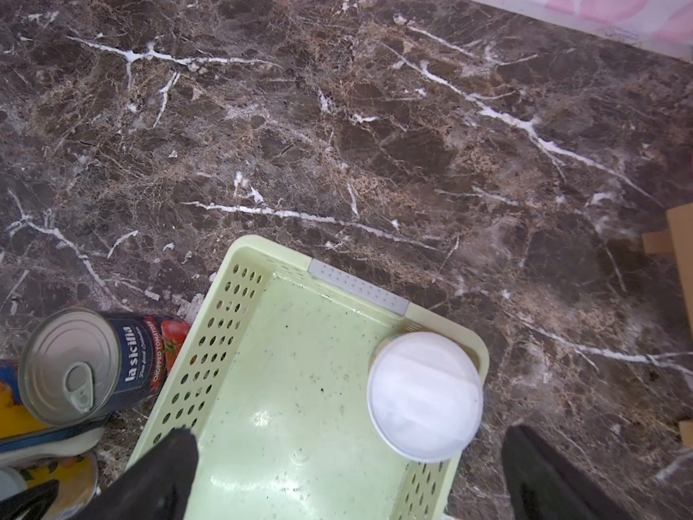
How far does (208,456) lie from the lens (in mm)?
298

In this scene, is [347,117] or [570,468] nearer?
[570,468]

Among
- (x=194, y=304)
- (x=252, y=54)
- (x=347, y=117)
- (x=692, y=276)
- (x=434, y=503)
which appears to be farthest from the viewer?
(x=252, y=54)

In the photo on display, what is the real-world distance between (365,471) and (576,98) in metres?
0.408

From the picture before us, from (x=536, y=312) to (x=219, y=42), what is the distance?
17.87 inches

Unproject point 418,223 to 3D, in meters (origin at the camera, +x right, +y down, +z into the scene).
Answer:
(0.074, -0.035, 0.328)

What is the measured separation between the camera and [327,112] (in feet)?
1.181

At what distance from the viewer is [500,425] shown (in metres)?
0.286

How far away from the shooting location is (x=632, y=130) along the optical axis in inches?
12.87

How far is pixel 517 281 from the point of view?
0.309 metres

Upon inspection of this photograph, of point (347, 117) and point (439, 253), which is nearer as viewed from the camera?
point (439, 253)

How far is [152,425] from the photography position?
228 mm

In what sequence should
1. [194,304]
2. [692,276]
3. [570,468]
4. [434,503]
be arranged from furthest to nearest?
[194,304] → [692,276] → [434,503] → [570,468]

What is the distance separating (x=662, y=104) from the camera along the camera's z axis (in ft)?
1.081

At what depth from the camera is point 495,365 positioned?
0.296 m

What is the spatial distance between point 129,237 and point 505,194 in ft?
1.328

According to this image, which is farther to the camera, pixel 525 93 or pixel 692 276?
pixel 525 93

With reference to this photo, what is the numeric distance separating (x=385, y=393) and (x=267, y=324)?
0.552 feet

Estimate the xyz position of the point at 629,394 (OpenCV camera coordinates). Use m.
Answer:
(0.252, 0.112, 0.282)

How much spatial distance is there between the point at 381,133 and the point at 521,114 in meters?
0.149

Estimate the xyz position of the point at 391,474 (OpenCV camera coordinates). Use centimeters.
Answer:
(4.0, 18.0, 28.3)

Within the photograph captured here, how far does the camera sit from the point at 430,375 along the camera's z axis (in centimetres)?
18.4

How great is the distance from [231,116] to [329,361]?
0.918ft
